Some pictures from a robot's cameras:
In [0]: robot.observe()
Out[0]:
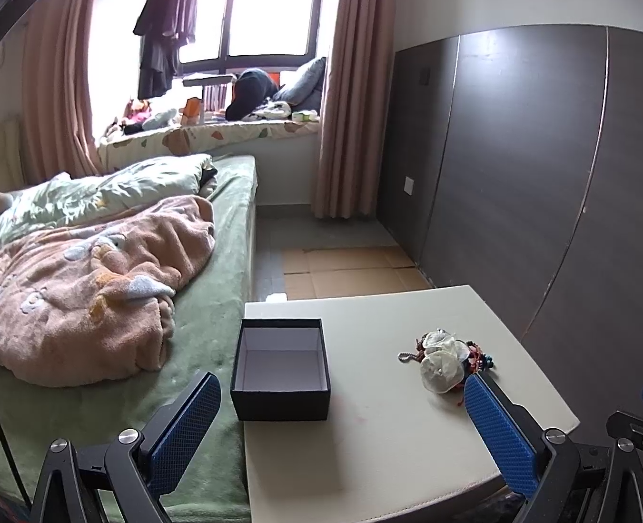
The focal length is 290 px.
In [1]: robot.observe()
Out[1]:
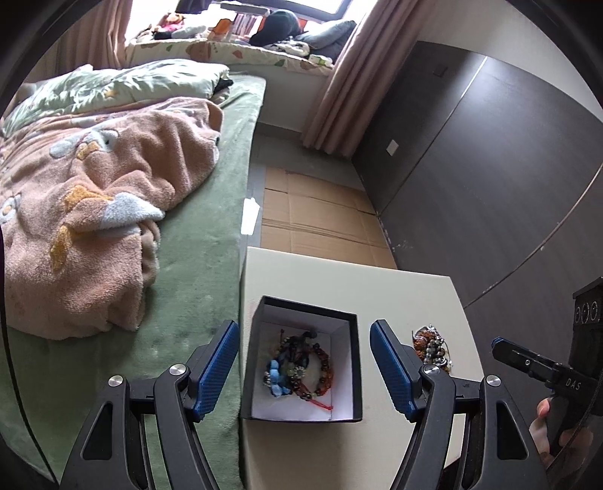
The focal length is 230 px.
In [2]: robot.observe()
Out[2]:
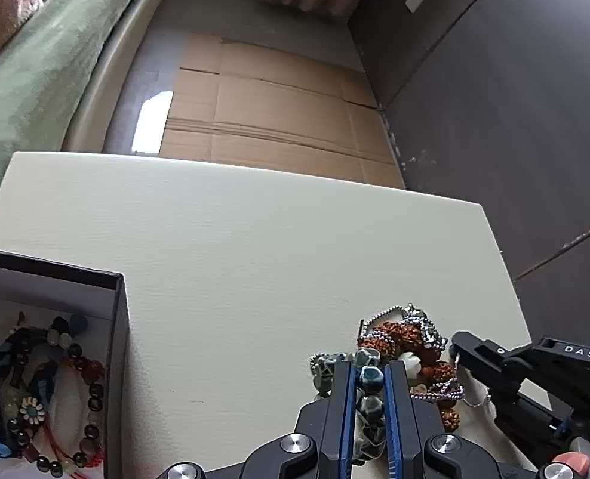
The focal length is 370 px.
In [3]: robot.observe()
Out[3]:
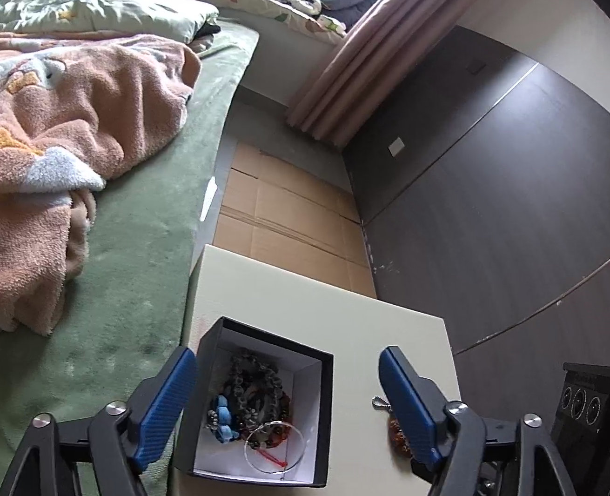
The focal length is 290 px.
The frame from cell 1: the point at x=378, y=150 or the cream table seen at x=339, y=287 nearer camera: The cream table seen at x=339, y=287
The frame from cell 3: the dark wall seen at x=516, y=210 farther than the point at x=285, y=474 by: 52.4 cm
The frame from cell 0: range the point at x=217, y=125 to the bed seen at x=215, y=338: 159.1 cm
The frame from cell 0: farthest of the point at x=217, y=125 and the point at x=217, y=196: The point at x=217, y=125
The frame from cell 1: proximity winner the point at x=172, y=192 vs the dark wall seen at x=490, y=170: The point at x=172, y=192
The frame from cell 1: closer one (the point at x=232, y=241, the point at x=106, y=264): The point at x=106, y=264
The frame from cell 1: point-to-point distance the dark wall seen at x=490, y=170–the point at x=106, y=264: 107.8 cm
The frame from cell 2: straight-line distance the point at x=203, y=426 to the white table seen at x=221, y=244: 11.2 cm
